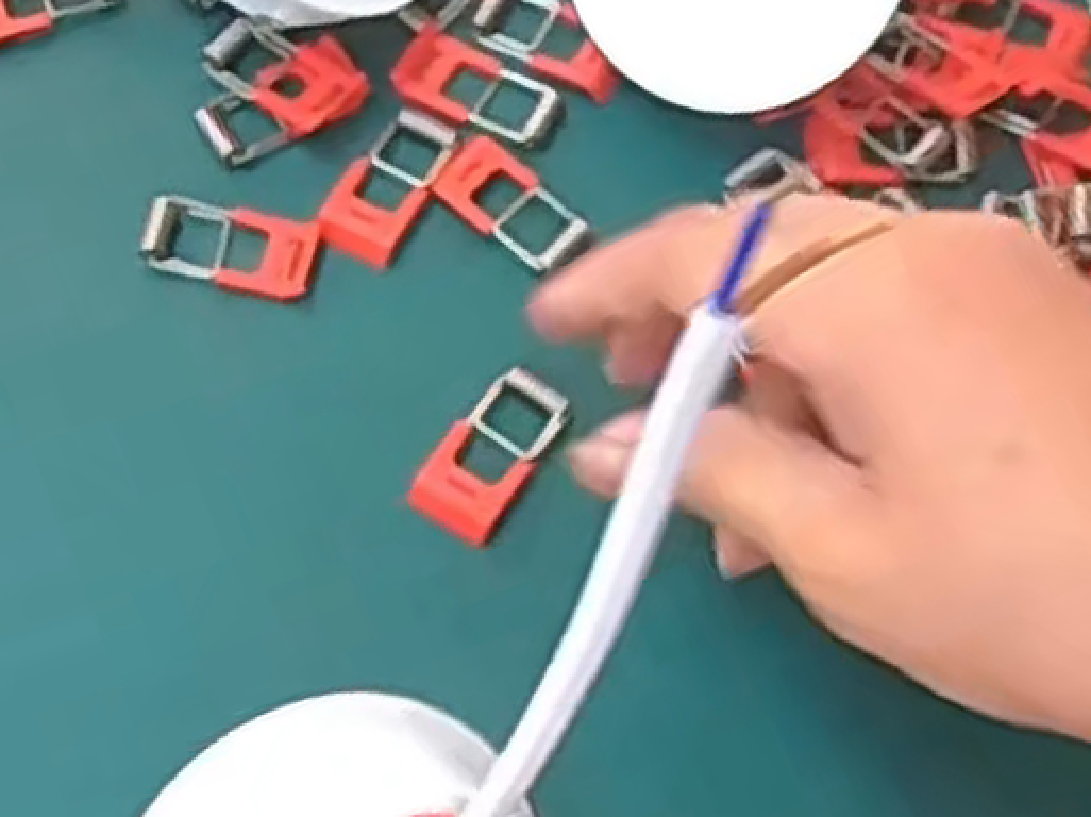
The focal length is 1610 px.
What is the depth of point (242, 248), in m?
0.35
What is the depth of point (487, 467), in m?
0.33
